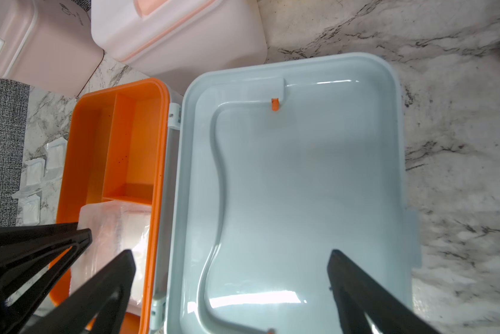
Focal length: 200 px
### What's the along-axis gap between the gripper tips and the white latch @ (174,111)?
106 mm

### Align with the white latch @ (174,111): left or right?
left

